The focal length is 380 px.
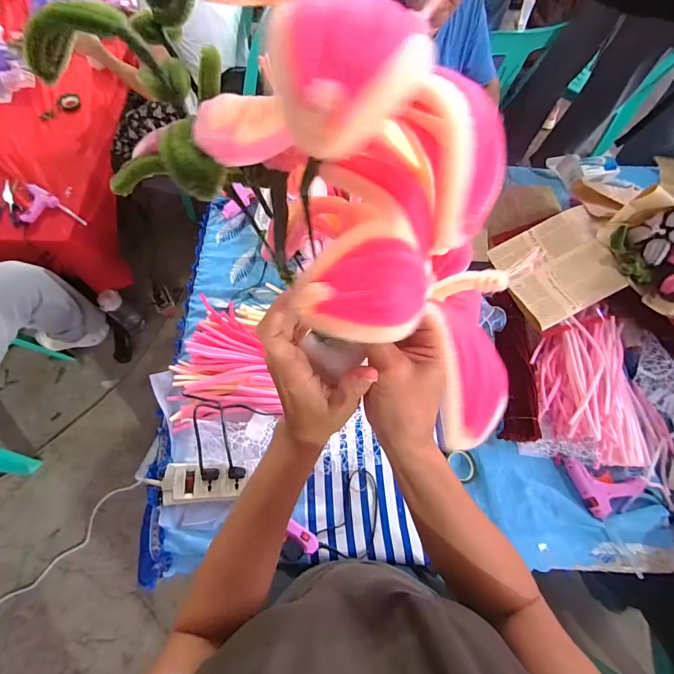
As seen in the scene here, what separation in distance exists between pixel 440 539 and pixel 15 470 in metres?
1.509

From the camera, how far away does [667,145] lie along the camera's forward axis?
109.3 cm

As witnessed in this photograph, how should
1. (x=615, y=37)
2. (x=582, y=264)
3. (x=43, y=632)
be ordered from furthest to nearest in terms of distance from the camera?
1. (x=615, y=37)
2. (x=43, y=632)
3. (x=582, y=264)

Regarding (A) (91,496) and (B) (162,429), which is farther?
(A) (91,496)

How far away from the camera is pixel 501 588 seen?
0.953 feet

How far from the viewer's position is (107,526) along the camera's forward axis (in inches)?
47.80

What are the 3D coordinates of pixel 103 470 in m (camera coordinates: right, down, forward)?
(-0.800, 0.459, 1.289)

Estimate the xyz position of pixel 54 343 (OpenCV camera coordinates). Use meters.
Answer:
(-0.992, 0.024, 1.318)

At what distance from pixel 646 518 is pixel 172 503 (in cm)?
79.9

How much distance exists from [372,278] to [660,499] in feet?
2.753

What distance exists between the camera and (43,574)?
1165 millimetres

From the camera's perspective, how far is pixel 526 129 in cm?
167.0

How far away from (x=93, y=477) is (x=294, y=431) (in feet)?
4.365

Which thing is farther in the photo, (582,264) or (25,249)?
(25,249)

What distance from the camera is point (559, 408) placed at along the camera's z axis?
0.702m

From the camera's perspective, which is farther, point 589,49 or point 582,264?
point 589,49

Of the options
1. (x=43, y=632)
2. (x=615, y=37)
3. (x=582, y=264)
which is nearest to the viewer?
(x=582, y=264)

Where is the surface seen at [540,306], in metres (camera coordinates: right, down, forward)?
(0.389, -0.059, 0.719)

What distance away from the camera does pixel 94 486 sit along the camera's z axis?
1.267 m

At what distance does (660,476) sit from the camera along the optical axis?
685 mm

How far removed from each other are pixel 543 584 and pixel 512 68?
5.717ft

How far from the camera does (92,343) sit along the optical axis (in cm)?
141.6

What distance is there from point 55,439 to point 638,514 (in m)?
1.663
